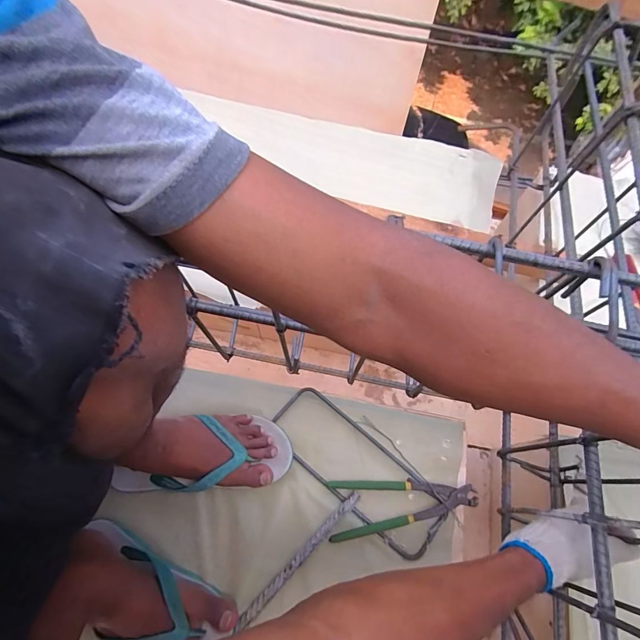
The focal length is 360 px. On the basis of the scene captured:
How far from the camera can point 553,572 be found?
355mm

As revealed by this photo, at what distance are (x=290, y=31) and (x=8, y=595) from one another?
3.476 feet

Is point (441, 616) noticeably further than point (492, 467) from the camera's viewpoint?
No

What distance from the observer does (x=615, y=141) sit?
603 mm

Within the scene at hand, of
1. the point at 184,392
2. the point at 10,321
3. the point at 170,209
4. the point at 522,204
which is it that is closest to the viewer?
the point at 10,321

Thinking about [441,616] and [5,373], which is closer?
[5,373]

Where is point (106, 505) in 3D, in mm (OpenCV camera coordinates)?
(-308, 272, 515)

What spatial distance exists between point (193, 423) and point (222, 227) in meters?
0.441

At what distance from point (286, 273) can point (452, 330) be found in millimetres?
97

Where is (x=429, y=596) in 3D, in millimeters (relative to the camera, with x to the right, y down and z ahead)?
(93, 235, 282)

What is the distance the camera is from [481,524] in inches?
26.39

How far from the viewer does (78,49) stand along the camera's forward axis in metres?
0.144

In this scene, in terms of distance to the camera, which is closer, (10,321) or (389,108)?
(10,321)

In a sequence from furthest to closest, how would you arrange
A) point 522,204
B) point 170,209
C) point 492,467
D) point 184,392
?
point 522,204, point 492,467, point 184,392, point 170,209

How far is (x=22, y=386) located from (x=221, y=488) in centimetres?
45.8

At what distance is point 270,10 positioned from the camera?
814 millimetres

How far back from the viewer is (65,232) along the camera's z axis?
140 millimetres

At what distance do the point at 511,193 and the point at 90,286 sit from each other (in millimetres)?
1116

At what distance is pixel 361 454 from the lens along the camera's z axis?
55.2 cm

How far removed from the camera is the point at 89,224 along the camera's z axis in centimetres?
14.8

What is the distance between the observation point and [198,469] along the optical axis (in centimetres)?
49.0

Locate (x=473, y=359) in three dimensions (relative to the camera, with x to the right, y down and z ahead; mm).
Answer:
(89, 24, 200)

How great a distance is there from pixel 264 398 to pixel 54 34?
0.506 metres
